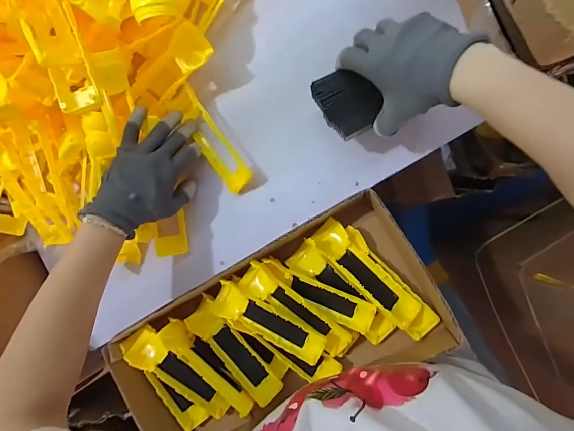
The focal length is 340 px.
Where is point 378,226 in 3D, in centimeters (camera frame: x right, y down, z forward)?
(12.7, 1.5, 46.5)

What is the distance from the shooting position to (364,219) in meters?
0.47

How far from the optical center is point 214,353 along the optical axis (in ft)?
1.56

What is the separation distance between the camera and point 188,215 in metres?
0.47

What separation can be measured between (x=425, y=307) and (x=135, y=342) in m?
0.41

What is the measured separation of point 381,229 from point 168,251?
0.30 m

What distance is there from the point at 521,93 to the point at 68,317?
0.46 m

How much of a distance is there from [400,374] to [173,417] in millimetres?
358

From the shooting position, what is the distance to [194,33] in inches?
16.36

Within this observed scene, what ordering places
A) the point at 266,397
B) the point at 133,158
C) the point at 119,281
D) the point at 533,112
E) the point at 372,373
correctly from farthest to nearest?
1. the point at 119,281
2. the point at 266,397
3. the point at 133,158
4. the point at 372,373
5. the point at 533,112

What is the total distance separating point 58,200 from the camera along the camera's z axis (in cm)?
46.7

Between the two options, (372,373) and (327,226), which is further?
(327,226)

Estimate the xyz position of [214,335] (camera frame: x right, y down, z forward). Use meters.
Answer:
(-0.106, 0.175, 0.490)

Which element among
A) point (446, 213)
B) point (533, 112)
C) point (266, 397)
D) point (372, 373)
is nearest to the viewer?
point (533, 112)

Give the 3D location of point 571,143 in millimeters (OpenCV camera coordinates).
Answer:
(216, -55, 254)

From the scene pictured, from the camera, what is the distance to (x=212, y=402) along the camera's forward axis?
494 mm

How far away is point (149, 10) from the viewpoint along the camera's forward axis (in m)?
0.37

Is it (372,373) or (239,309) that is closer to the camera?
(372,373)

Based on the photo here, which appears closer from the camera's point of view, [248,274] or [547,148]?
[547,148]

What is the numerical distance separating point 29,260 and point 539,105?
650mm

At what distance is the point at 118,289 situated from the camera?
519mm

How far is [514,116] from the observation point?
10.69 inches

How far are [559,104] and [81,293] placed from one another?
0.46 meters
